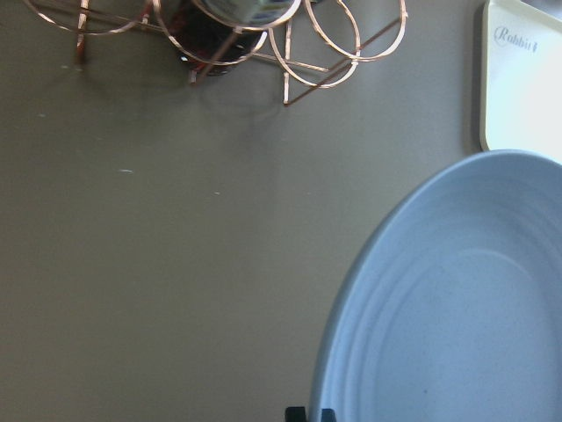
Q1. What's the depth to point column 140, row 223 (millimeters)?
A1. Its depth is about 328 millimeters.

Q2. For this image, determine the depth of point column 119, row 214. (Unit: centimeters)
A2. Roughly 32.2 centimeters from the viewpoint.

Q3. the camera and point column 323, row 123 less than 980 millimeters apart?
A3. Yes

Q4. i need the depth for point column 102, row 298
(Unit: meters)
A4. 0.313 meters from the camera.

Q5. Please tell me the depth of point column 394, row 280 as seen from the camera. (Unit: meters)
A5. It's 0.191 meters away.

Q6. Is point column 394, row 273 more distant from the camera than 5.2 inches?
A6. Yes

